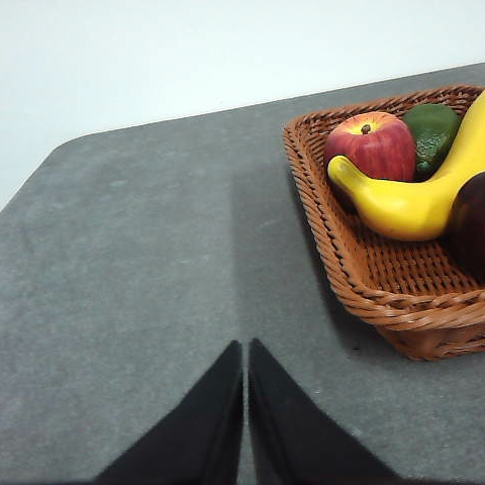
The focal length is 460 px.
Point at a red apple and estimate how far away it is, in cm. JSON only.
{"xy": [376, 140], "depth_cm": 33.0}
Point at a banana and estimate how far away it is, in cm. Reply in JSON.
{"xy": [403, 211], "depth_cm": 29.4}
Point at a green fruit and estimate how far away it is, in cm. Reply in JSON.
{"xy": [432, 123], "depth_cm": 37.1}
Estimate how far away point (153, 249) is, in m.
0.397
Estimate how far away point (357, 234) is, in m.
0.342
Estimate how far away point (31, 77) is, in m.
0.659
